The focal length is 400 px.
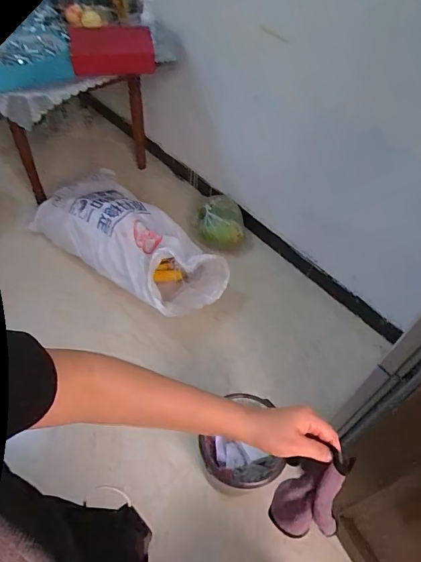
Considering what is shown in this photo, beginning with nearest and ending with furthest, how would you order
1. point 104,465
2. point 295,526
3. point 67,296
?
point 295,526 < point 104,465 < point 67,296

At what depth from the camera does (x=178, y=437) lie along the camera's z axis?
143.8 cm

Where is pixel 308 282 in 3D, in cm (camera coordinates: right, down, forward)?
(48.3, 0.8, 197.8)

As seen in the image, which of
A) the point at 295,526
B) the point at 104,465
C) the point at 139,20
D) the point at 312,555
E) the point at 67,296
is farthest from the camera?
the point at 67,296

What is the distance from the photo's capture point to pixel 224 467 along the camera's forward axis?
1.22m

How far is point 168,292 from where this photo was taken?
1.80 metres

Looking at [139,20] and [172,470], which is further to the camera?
[139,20]

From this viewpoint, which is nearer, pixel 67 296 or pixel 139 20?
pixel 139 20

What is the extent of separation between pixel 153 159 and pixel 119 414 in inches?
82.79

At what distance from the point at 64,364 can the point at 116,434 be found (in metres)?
1.10

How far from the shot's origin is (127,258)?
1.62 m

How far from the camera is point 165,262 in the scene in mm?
1846

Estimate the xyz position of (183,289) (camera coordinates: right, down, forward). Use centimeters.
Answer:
(-12.0, 3.7, 177.6)

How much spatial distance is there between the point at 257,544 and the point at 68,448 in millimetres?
702

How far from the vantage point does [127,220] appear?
1.62 m

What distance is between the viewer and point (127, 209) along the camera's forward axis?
5.560 feet

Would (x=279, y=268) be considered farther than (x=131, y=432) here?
Yes

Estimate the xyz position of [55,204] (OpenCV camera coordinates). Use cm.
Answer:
(-67.4, -33.4, 174.9)

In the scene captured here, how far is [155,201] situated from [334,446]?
76.28 inches

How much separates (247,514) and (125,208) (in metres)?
1.24

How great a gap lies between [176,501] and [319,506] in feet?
3.33

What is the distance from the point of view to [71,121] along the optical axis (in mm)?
2312

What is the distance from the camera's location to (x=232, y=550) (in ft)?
4.21
